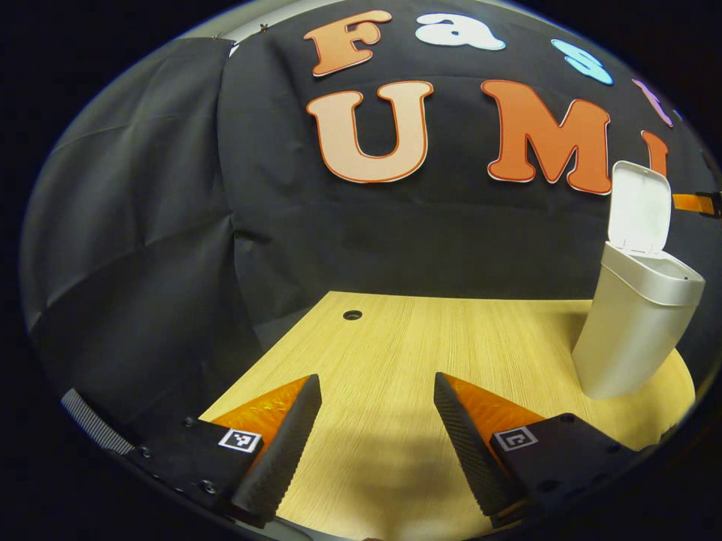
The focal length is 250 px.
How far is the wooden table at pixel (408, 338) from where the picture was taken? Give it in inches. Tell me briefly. The estimated depth of the wooden table at pixel (408, 338) from the camera is 17.2 inches.
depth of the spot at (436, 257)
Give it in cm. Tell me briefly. The estimated depth of the spot at (436, 257) from the camera is 49.8 centimeters.
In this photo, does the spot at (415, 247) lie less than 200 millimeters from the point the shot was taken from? nope
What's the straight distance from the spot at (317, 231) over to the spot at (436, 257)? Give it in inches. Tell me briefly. The spot at (317, 231) and the spot at (436, 257) sit about 11.0 inches from each other.
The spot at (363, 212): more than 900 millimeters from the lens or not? nope
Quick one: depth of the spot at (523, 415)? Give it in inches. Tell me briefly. The spot at (523, 415) is at a depth of 2.9 inches.
